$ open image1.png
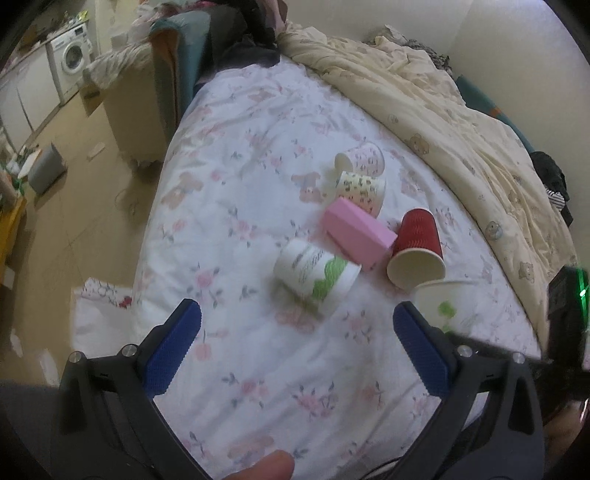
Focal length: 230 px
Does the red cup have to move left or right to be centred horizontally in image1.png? left
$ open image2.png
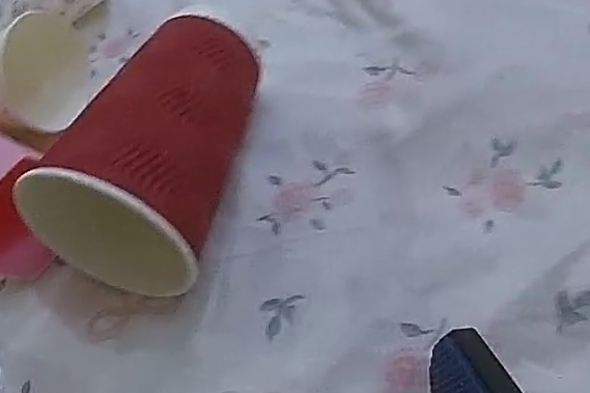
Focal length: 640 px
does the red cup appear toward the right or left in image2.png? left
